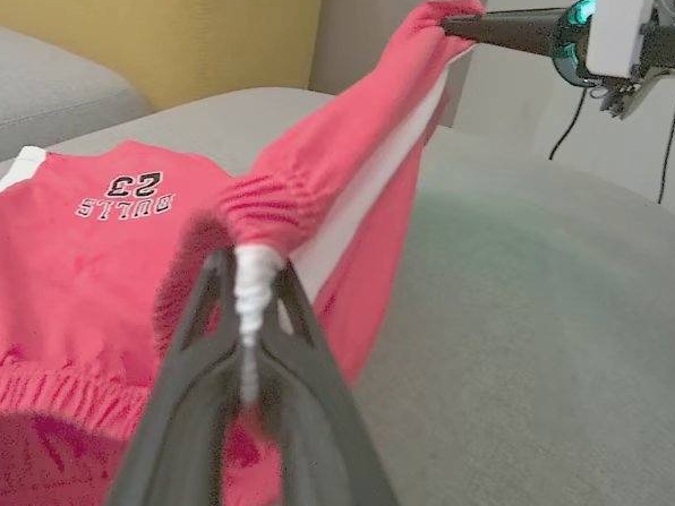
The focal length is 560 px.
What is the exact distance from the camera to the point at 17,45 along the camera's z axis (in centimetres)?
69.3

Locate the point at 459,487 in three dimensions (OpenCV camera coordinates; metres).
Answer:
(0.047, 0.092, 0.231)

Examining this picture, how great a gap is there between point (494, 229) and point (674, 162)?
0.760 meters

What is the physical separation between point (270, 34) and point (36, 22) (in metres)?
0.395

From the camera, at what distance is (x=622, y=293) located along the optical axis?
386mm

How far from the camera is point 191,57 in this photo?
0.720 meters

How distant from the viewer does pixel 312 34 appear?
0.895 metres

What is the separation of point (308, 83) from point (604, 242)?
64.3 cm

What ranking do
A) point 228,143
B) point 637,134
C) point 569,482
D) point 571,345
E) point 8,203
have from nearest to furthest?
1. point 569,482
2. point 8,203
3. point 571,345
4. point 228,143
5. point 637,134

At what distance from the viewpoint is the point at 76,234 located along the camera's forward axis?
0.283 m

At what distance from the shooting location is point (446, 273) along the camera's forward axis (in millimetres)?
349

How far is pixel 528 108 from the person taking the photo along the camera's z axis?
1088 mm

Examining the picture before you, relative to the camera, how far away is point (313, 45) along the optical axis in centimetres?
91.2

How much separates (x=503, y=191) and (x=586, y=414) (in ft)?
0.736

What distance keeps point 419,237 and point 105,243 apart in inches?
7.83

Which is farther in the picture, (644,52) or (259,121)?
(259,121)

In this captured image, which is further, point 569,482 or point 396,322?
point 396,322

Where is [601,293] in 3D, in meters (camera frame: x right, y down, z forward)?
(0.164, 0.025, 0.379)

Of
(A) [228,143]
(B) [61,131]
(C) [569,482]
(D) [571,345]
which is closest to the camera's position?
(C) [569,482]

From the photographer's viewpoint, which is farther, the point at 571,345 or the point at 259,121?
the point at 259,121

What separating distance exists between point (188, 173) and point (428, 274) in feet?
0.539

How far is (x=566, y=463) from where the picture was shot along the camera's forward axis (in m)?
0.260

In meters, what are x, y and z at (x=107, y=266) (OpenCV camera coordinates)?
(-0.112, 0.007, 0.259)
